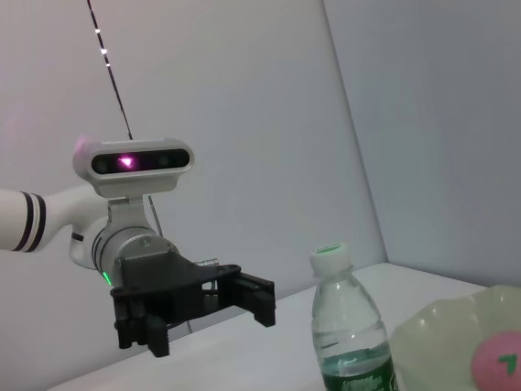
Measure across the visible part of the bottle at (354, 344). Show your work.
Actual size ≈ 5.8 cm
Edge pixels: (315, 353), (386, 337)
Apparent size = √((386 - 315)² + (353 - 337)²) = 73 px
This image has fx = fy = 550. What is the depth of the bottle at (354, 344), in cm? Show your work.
Distance = focal length · actual size / apparent size = 550 · 5.8 / 73 = 43.7 cm
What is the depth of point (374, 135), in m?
0.916
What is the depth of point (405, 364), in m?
0.516
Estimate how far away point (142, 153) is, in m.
0.443
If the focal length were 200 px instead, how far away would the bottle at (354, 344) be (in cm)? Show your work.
Distance = focal length · actual size / apparent size = 200 · 5.8 / 73 = 15.9 cm
